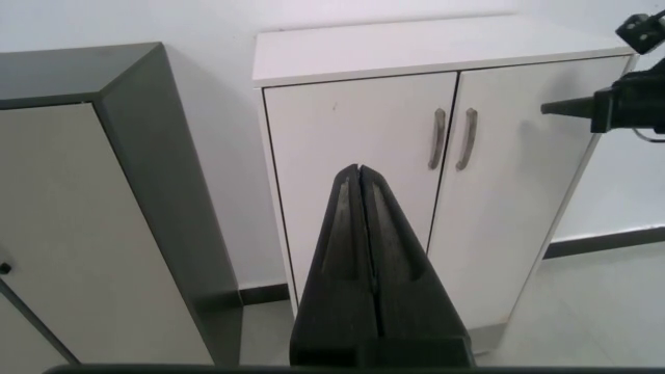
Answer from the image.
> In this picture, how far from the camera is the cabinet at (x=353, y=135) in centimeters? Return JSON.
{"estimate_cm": 43.6}
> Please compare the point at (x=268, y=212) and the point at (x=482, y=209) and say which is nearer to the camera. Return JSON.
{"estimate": "point at (x=482, y=209)"}
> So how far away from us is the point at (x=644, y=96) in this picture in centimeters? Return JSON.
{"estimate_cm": 33.9}
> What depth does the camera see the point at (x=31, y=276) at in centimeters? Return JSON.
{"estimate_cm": 49.3}
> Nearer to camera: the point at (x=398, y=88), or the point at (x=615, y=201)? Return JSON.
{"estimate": "point at (x=398, y=88)"}
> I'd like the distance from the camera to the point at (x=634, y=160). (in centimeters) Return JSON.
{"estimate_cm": 89.4}
